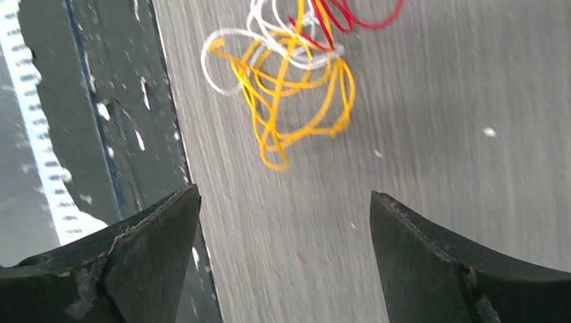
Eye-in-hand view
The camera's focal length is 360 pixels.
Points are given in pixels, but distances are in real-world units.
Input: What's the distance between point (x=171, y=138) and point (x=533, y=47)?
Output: 222 millimetres
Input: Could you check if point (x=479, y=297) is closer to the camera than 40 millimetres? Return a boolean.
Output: false
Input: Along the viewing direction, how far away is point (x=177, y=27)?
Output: 231 millimetres
